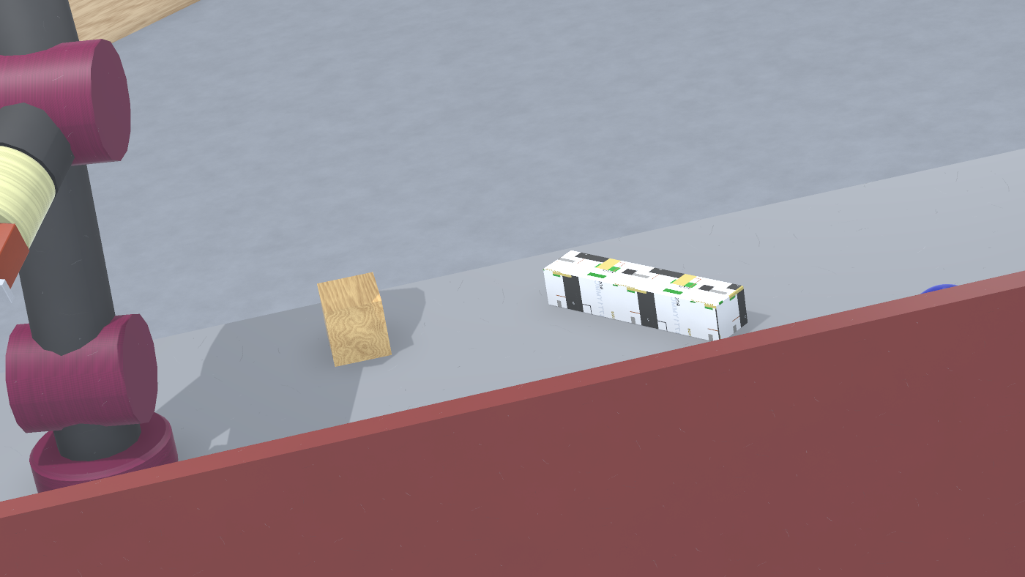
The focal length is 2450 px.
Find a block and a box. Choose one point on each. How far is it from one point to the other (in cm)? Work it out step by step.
Block: at (354, 319), depth ≈ 217.8 cm
Box: at (646, 296), depth ≈ 215.7 cm
Offset across the image ≈ 25.9 cm
Depth offset = 217.8 - 215.7 = 2.1 cm
Straight-line distance = sqrt(offset across the image^2 + depth offset^2) = sqrt(25.9^2 + 2.1^2) = 26.0 cm
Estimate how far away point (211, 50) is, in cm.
526.8
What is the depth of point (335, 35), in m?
5.235
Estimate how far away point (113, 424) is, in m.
2.012
